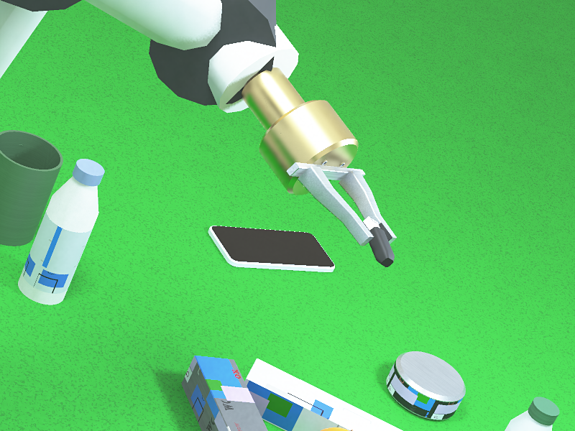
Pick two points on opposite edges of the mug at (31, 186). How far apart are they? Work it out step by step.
Real size ≈ 11.6 cm
Edges: (31, 133), (31, 241)
Apparent size = 241 - 133 = 108 px
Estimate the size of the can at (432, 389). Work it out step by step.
Real size ≈ 8.3 cm
Edges: (392, 367), (458, 404)
Apparent size = √((458 - 392)² + (404 - 367)²) = 76 px
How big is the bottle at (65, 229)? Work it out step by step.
Real size ≈ 16.3 cm
Edges: (36, 301), (93, 161)
Apparent size = √((93 - 36)² + (301 - 161)²) = 151 px
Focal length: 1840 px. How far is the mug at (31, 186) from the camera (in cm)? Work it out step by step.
Depth = focal length · real size / apparent size = 1840 · 11.6 / 108 = 197.6 cm
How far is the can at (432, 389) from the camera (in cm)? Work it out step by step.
Depth = focal length · real size / apparent size = 1840 · 8.3 / 76 = 200.9 cm
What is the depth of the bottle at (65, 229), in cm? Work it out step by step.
Depth = focal length · real size / apparent size = 1840 · 16.3 / 151 = 198.6 cm
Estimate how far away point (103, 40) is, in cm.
249.3
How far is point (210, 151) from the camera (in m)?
2.346
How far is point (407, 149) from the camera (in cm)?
258.3
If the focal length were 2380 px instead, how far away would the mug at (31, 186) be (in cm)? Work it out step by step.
Depth = focal length · real size / apparent size = 2380 · 11.6 / 108 = 255.6 cm
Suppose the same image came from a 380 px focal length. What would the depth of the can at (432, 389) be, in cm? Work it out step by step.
Depth = focal length · real size / apparent size = 380 · 8.3 / 76 = 41.5 cm
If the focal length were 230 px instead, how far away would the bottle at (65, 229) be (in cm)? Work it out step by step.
Depth = focal length · real size / apparent size = 230 · 16.3 / 151 = 24.8 cm
